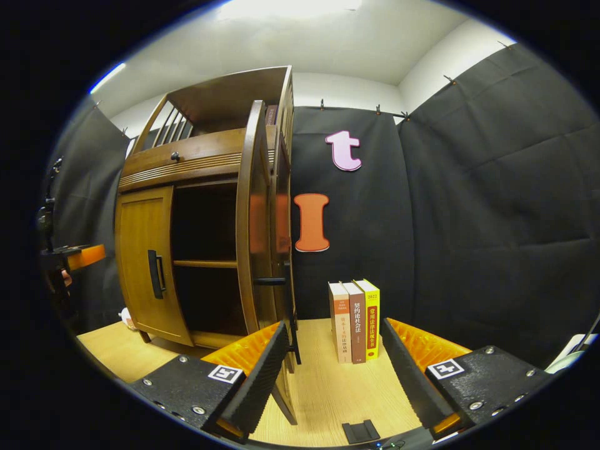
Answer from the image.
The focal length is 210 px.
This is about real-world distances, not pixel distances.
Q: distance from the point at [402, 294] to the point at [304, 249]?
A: Around 60.4 centimeters
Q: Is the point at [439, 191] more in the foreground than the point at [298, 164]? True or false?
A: True
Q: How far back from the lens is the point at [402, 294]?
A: Around 91.8 centimeters
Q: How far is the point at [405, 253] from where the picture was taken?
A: Around 94.7 centimeters
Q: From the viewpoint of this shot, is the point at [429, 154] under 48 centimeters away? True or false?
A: False
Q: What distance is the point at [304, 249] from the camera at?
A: Around 97.9 centimeters
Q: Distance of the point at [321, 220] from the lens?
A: Around 99.3 centimeters
